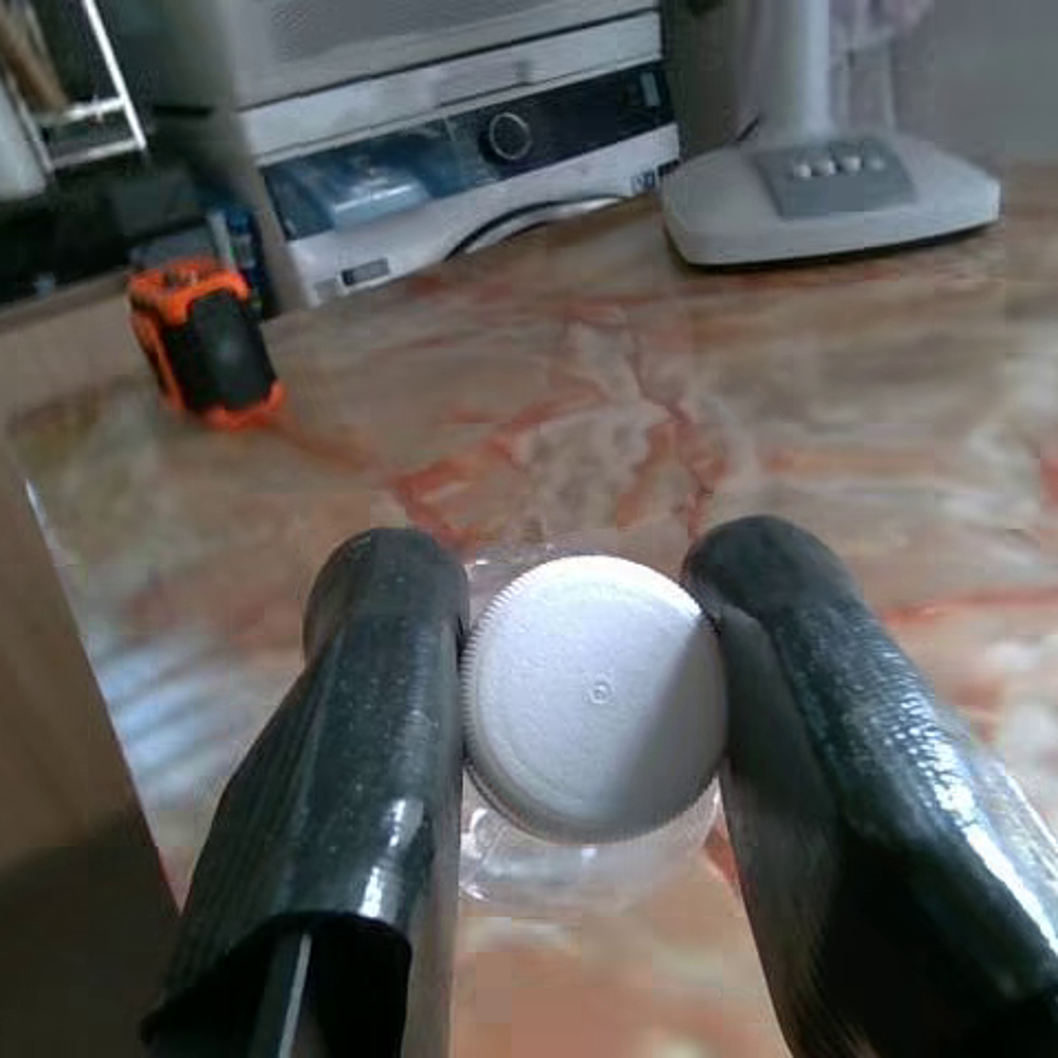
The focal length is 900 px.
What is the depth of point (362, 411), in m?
0.57
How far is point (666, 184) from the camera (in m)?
0.80
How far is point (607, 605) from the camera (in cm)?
9.1
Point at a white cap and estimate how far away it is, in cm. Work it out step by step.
Position in the image: (591, 666)
Endpoints: (583, 556), (604, 840)
Size in the image = sqrt((604 - 583)**2 + (840 - 556)**2) = 285 px
Physical size ~ 2.8 cm
Distance from the camera = focal length * physical size / size in the image = 900 * 2.8 / 285 = 8.8 cm
